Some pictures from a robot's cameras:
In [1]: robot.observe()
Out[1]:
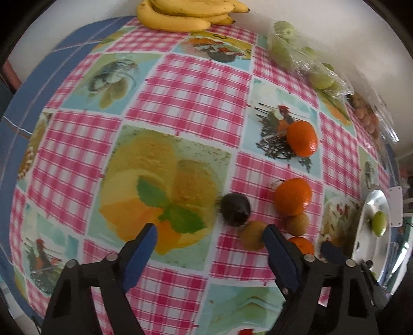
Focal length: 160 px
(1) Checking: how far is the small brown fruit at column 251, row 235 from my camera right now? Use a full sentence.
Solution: The small brown fruit at column 251, row 235 is at a depth of 116 mm.
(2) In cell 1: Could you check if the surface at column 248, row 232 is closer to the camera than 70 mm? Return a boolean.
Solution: false
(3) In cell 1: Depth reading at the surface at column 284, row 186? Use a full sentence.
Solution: In camera coordinates, the surface at column 284, row 186 has a depth of 128 mm.
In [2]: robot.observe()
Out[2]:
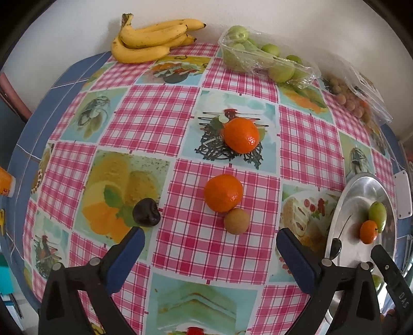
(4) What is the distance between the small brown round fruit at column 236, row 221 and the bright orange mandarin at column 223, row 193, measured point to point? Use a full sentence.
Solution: The 3D distance between the small brown round fruit at column 236, row 221 and the bright orange mandarin at column 223, row 193 comes to 29 mm.
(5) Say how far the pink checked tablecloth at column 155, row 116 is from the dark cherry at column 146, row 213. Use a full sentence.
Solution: Measured point to point, the pink checked tablecloth at column 155, row 116 and the dark cherry at column 146, row 213 are 133 mm apart.
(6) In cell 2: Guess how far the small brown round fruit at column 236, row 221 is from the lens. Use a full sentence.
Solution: The small brown round fruit at column 236, row 221 has a depth from the camera of 138 mm.
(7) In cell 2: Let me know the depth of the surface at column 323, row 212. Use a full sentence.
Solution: In camera coordinates, the surface at column 323, row 212 has a depth of 161 mm.
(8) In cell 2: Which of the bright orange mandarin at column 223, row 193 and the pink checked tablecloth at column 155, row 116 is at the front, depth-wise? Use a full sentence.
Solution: For the bright orange mandarin at column 223, row 193 versus the pink checked tablecloth at column 155, row 116, closer to the camera is the bright orange mandarin.
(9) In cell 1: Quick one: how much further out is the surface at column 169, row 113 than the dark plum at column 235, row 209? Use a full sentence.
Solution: From the camera, the surface at column 169, row 113 is more distant than the dark plum at column 235, row 209 by 32 mm.
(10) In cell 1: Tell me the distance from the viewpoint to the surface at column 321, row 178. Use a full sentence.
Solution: The surface at column 321, row 178 has a depth from the camera of 166 mm.
